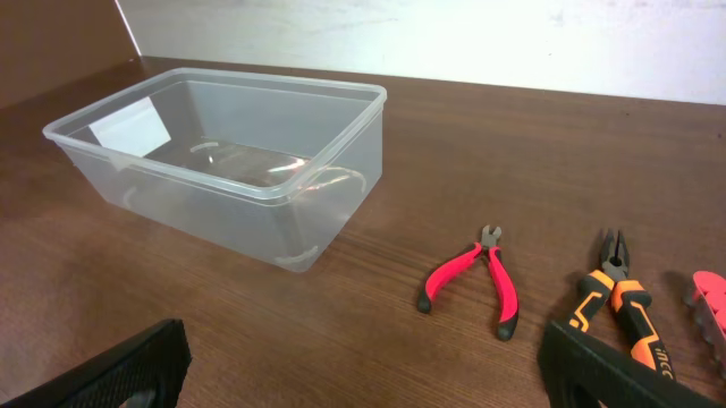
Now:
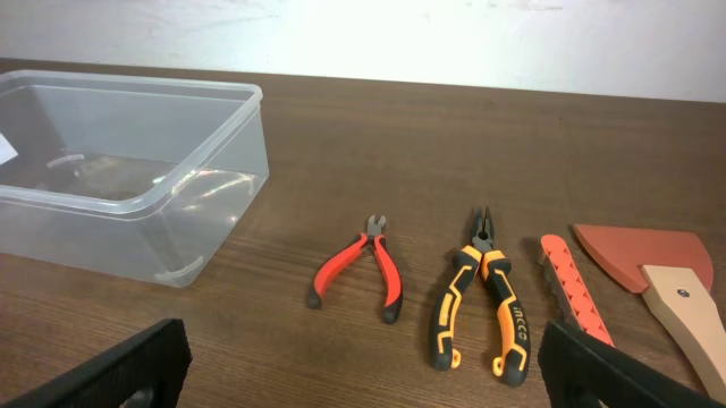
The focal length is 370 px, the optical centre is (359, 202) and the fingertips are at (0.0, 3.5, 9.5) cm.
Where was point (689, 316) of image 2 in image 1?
out of view
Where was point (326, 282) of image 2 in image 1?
[437, 288]
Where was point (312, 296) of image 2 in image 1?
[423, 299]
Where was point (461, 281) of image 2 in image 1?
[588, 308]
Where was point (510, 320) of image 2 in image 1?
[651, 362]
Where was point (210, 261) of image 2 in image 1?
[324, 251]
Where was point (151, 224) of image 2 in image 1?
[283, 212]
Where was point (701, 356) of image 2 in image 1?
out of view
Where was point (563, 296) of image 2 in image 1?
[722, 346]
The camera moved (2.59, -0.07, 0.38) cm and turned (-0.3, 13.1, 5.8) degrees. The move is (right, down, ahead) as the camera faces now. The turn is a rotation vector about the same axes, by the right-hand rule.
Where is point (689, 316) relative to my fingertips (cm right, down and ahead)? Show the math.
Same point in image 1: out of view, so can't triangulate
Estimated depth ≈ 24.2 cm
Right of the camera ≈ 21.9 cm
Down from the camera ≈ 7.6 cm
From the fingertips = (right, down, depth) − fingertips = (21.9, 7.6, 24.2) − (0.0, 3.5, 9.5) = (21.9, 4.1, 14.7) cm
Between the fingers? no
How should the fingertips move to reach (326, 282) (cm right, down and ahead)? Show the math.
Same point in image 1: (437, 288)
Lens distortion: small
With the camera's turn undone = (437, 288) rotated by (0.3, -13.1, -5.8) degrees = (359, 280)
Parallax in x = 359 − 326 = 33 px
Pixels from centre = 359 − 359 = 0 px
Depth = (focal length × move right − pixels from centre × move ahead) / parallax = (370 × 2.59 − 0 × 0.38) / 33 = (958.3 − 0) / 33 = 958.3 / 33 = 29.0 cm
Right of the camera = (x − centre x) × depth / focal length = (326 − 359) × 29.0 / 370 = -2.6 cm
Down from the camera = (y − centre y) × depth / focal length = (282 − 202) × 29.0 / 370 = 6.3 cm
From the fingertips = (right, down, depth) − fingertips = (-2.6, 6.3, 29.0) − (0.0, 3.5, 9.5) = (-2.6, 2.8, 19.5) cm
Between the fingers? no
